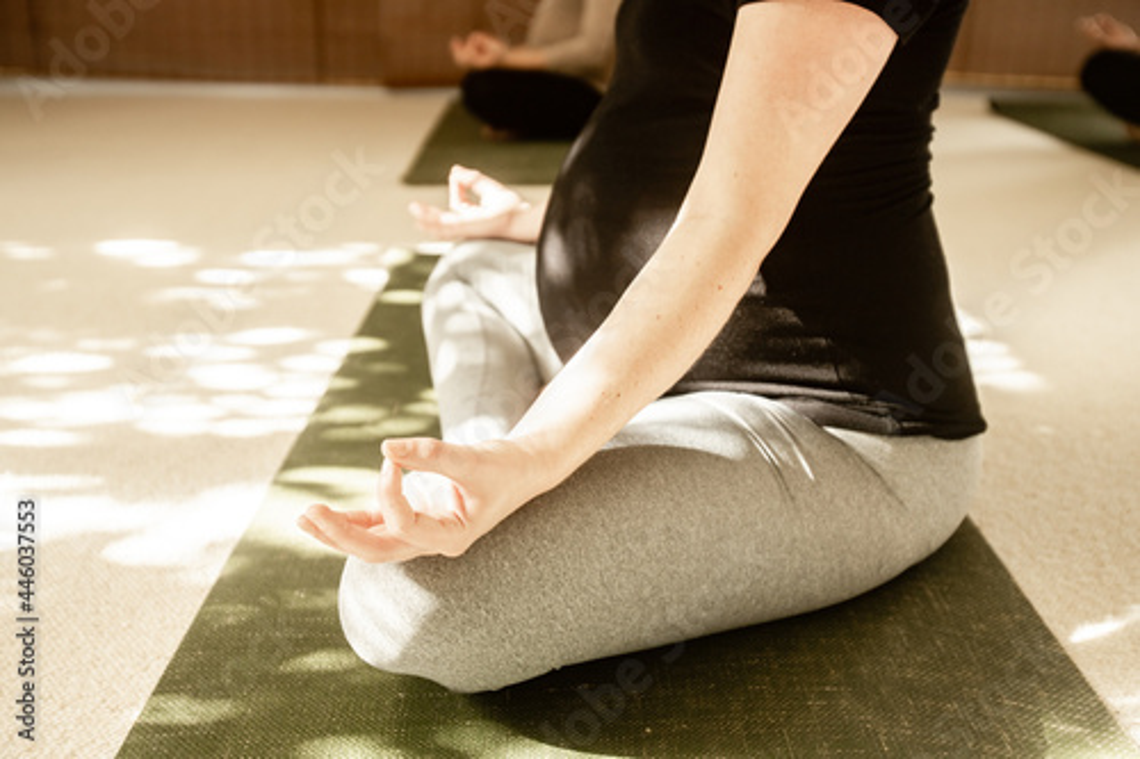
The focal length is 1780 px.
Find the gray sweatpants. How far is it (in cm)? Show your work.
Pixel: (637, 511)
Edges: (349, 561), (970, 498)
Size in pixels = sqrt((970 - 349)^2 + (561 - 498)^2) = 624 px
Physical size: about 61.6 cm
Depth = focal length * physical size / size in pixels = 1780 * 61.6 / 624 = 175.7 cm
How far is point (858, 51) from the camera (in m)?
1.64
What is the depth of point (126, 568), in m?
2.06
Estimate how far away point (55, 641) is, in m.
1.92
